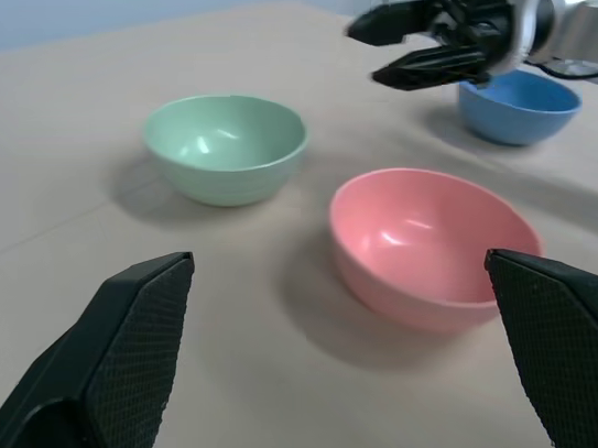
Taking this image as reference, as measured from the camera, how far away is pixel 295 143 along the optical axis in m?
0.353

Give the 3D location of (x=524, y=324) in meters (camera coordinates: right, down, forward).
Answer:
(0.045, 0.020, 0.085)

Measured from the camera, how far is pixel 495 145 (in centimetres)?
47.1

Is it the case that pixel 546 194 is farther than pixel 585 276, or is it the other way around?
pixel 546 194

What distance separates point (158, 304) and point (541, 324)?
7.1 cm

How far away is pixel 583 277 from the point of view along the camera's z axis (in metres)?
0.074

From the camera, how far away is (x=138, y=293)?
0.073 metres

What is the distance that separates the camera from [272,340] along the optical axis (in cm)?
25.7

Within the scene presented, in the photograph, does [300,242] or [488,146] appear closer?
[300,242]

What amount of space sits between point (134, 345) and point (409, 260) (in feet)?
0.866

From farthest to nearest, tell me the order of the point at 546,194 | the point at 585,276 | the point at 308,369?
the point at 546,194 → the point at 308,369 → the point at 585,276

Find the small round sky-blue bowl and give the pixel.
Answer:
(519, 105)

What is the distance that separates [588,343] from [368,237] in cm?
24.8

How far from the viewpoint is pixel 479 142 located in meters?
0.475

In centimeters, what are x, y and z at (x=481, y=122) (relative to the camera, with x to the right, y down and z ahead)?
(19.8, -11.0, 46.8)

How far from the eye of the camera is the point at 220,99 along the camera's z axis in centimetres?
40.1

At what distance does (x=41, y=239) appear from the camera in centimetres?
31.3

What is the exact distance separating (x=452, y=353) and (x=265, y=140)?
233 mm
